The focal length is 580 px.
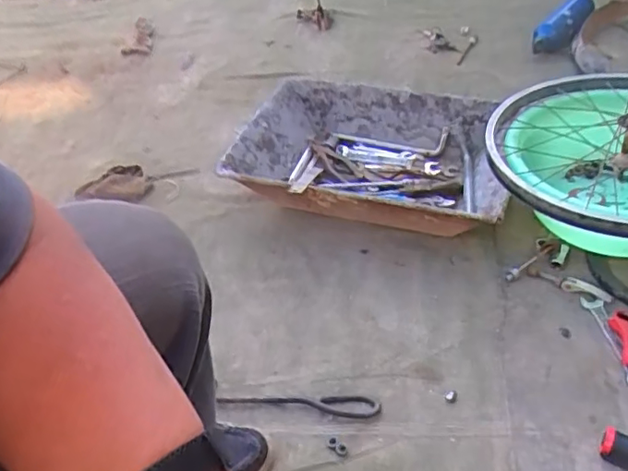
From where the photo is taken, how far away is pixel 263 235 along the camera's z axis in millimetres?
1012

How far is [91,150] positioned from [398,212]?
0.788 meters

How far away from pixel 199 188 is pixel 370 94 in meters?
0.374

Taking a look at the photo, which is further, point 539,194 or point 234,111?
point 234,111

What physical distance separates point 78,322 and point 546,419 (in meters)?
0.614

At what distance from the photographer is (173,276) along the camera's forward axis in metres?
0.373

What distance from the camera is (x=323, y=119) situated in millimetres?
1164

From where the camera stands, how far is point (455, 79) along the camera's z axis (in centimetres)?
119.6

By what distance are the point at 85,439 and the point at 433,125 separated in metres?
0.915

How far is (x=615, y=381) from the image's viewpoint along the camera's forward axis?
28.22 inches

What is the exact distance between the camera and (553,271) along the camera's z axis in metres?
0.843

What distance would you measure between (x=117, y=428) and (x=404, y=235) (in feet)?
2.419

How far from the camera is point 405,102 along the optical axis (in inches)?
42.41

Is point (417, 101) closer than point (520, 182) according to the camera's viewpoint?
No

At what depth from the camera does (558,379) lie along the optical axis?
28.79 inches

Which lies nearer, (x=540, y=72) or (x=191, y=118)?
(x=540, y=72)

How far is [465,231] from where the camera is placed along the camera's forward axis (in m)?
0.917

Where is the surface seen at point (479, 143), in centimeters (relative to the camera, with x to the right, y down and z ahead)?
(29.7, -16.5, 101.8)

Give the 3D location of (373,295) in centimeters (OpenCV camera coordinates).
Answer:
(9.1, 9.2, 87.4)

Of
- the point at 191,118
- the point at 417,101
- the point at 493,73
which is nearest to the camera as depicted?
the point at 417,101

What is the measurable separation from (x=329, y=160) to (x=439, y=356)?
45.6 centimetres

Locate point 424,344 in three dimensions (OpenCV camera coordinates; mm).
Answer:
(156, 153, 805)

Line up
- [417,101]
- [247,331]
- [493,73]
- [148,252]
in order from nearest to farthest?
1. [148,252]
2. [247,331]
3. [417,101]
4. [493,73]
